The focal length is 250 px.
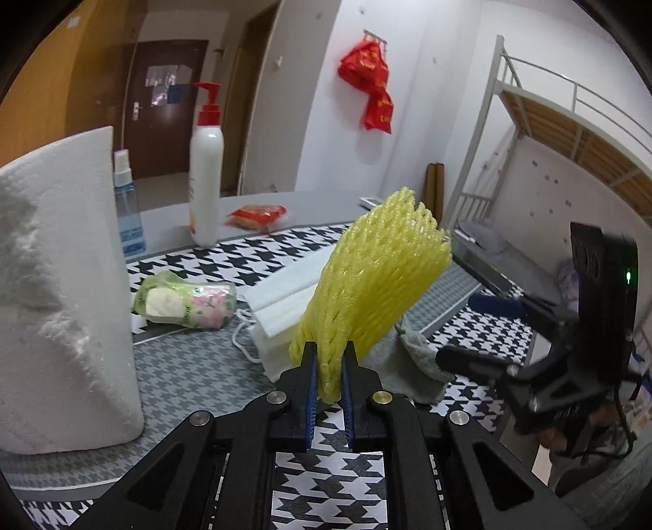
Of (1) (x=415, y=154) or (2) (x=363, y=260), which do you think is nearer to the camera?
(2) (x=363, y=260)

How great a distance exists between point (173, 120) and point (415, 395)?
3.862 metres

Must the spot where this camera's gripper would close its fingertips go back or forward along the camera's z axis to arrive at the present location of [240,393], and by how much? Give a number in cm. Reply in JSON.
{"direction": "forward", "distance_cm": 2.6}

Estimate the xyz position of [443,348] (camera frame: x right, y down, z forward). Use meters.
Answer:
(0.069, 0.039, 0.135)

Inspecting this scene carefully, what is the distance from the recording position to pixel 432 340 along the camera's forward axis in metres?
0.242

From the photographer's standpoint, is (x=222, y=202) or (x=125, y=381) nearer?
(x=125, y=381)

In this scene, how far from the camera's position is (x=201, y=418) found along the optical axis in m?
0.061

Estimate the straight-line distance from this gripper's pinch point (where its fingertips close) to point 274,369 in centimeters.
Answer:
4.9

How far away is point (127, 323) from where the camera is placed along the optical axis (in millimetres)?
153

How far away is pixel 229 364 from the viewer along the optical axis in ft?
0.565

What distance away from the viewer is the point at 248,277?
261 millimetres

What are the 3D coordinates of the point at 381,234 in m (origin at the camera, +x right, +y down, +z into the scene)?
(0.022, -0.021, 0.103)

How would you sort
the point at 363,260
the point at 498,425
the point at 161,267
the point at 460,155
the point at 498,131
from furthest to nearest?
1. the point at 460,155
2. the point at 498,131
3. the point at 161,267
4. the point at 498,425
5. the point at 363,260

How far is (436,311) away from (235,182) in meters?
2.811

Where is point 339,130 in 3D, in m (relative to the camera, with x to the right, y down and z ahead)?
(0.066, -0.901, 1.285)

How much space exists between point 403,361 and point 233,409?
0.142 meters

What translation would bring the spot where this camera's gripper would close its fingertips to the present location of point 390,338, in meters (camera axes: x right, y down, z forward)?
(0.055, 0.014, 0.083)

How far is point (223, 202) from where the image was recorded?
40.8cm

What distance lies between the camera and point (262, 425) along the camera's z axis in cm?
6.2

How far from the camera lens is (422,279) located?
119 millimetres

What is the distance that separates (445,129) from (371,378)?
2511 mm

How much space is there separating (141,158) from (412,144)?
3.359 m

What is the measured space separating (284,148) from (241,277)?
1.387 metres

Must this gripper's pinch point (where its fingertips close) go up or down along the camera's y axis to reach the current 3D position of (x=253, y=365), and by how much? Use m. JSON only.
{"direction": "down", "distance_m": 0.027}

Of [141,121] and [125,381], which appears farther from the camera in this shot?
[141,121]

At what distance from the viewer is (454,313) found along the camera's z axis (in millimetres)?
290

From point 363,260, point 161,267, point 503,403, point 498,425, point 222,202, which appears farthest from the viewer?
point 222,202
